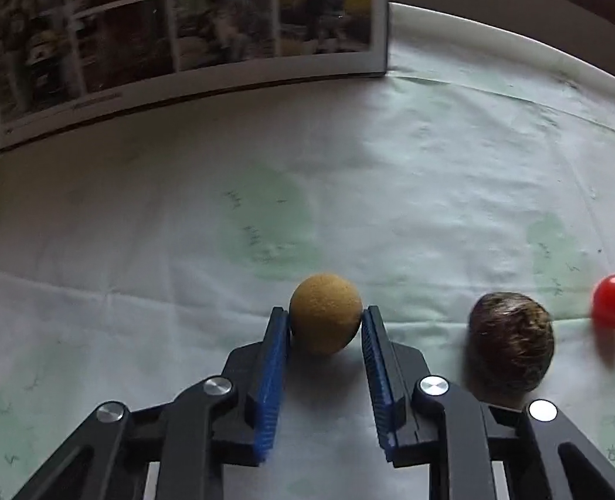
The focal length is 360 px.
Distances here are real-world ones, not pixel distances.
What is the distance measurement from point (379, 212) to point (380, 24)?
0.484 feet

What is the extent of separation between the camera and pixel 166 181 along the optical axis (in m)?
0.169

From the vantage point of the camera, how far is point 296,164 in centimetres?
17.9

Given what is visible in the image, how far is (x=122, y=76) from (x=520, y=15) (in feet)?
2.167

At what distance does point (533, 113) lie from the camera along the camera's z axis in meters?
0.230

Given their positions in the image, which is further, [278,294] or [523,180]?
[523,180]

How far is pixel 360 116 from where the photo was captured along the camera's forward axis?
0.205 m

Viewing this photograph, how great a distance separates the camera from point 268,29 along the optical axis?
0.642 feet

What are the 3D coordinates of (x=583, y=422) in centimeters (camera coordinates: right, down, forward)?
(11.6, 7.7, 10.8)

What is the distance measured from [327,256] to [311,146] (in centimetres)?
6.9

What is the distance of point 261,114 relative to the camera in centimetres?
20.1

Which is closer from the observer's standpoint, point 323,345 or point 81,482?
point 81,482

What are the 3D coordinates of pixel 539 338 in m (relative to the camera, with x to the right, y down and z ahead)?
(0.083, 0.034, 0.109)

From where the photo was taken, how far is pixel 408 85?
23.1cm

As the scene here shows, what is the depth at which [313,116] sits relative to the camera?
203 mm

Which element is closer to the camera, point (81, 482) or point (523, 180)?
point (81, 482)

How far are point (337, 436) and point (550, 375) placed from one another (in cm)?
9.3

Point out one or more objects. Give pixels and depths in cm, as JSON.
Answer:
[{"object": "dark brown avocado", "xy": [511, 350], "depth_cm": 10.9}, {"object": "small tan round fruit", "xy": [326, 321], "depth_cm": 11.4}, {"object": "photo board", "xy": [177, 14], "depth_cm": 17.2}]
